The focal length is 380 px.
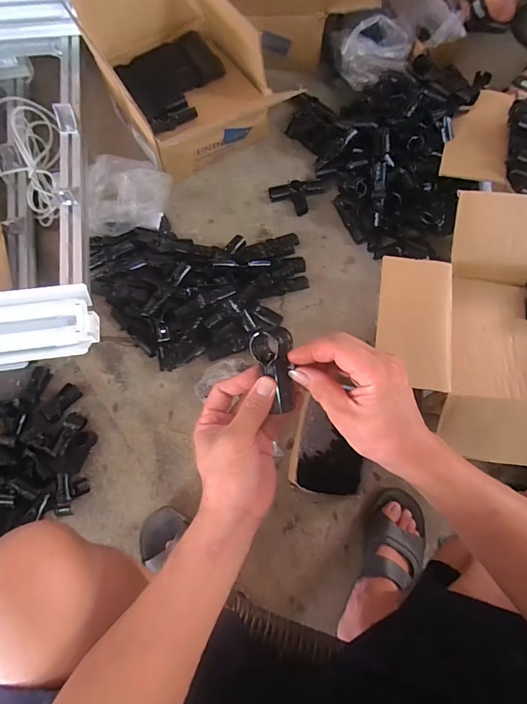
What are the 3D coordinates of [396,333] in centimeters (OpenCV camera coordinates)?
(24.6, -3.5, 70.8)

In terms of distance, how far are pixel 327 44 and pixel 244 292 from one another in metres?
0.84

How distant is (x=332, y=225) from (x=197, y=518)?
0.80 m

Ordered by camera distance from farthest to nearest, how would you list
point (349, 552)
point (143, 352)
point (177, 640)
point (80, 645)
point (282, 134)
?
point (282, 134)
point (143, 352)
point (349, 552)
point (80, 645)
point (177, 640)

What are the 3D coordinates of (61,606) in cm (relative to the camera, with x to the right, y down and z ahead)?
(-17.7, 22.3, 33.4)

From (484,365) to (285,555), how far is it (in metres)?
0.52

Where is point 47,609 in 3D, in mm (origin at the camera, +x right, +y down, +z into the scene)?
(-187, 222, 330)

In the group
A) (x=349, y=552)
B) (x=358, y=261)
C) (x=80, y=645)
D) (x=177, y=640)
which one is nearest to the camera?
(x=177, y=640)

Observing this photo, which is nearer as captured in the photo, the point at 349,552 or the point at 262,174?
the point at 349,552

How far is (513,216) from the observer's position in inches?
29.95

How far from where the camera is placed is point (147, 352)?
80.6 centimetres

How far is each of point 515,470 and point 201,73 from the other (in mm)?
1160

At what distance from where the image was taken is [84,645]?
33.7 centimetres

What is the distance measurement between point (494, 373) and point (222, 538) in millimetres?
633

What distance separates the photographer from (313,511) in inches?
28.82

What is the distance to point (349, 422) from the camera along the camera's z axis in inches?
12.79

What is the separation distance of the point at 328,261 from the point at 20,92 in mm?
966

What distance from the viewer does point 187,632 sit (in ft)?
1.01

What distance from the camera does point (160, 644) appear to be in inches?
11.80

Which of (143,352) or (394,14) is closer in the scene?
(143,352)

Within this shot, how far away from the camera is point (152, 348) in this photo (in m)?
0.80

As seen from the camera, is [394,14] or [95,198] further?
[394,14]

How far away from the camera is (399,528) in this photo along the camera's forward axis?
705mm
